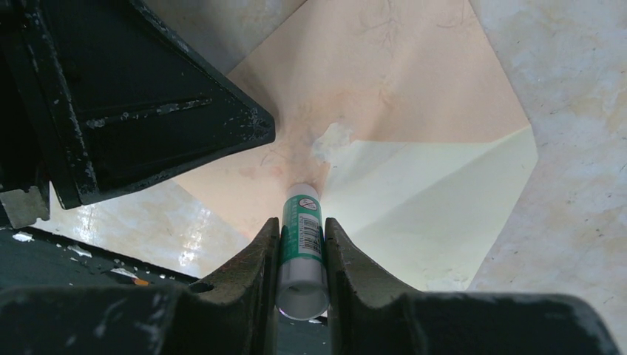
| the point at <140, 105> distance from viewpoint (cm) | 11 |
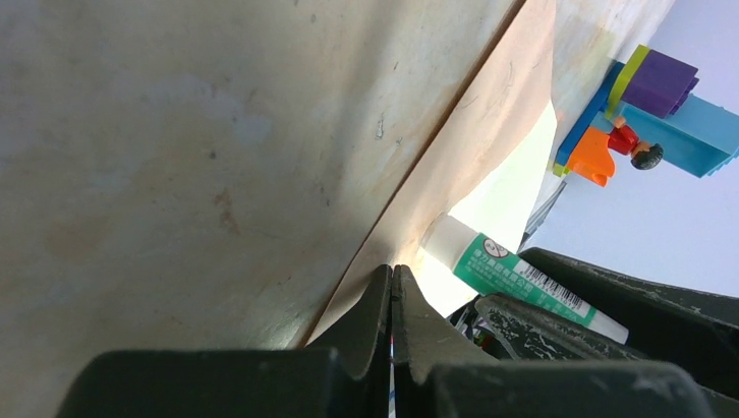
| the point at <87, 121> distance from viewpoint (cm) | 4 |
